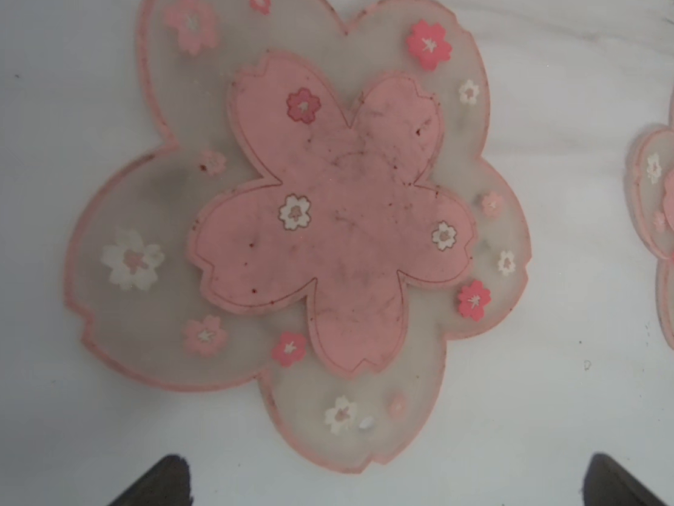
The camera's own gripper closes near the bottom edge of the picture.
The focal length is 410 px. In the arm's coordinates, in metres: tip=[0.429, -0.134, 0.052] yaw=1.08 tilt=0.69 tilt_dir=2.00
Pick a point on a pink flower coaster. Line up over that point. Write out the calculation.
Pink flower coaster: at (290, 251)
Spot straight below the gripper: (323, 425)
Error right in the image ~ -0.012 m
Error up in the image ~ 0.052 m
Image right, in the arm's axes = (cos(yaw), sin(yaw)) = (cos(1.08), sin(1.08)) = (0.471, 0.882)
Image up, in the arm's axes = (-sin(yaw), cos(yaw)) = (-0.882, 0.471)
Move = error right * image right + error up * image up = -0.012 * (0.471, 0.882) + 0.052 * (-0.882, 0.471) = (-0.052, 0.014) m
New position = tip + move = (0.429, -0.134) + (-0.052, 0.014) = (0.377, -0.120) m
Length of the move = sqrt((-0.052)**2 + 0.014**2) = 0.054 m
Lined up to begin with (within 0.02 m)? 0.054 >= 0.02, so no
